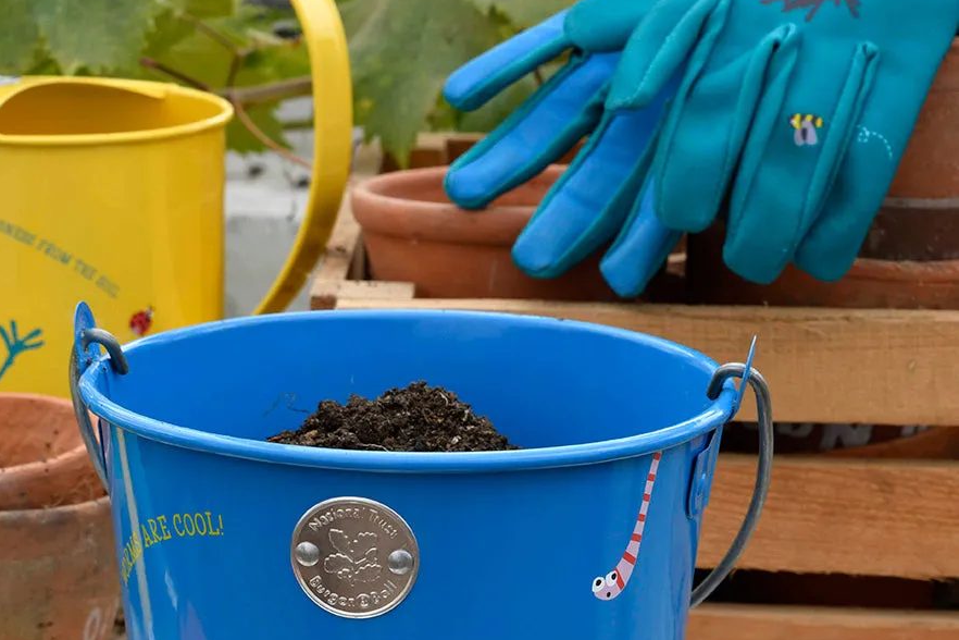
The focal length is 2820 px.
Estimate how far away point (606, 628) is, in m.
0.754
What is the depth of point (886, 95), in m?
0.870
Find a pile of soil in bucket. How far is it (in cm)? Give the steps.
Pixel: (398, 425)
Endpoints: (271, 437), (506, 437)
Span in pixels = 506 - 271 = 235 px
Real span ~ 6.6 cm
Depth = focal length * real span / span in pixels = 2820 * 6.6 / 235 = 79.2 cm
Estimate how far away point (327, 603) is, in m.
0.742
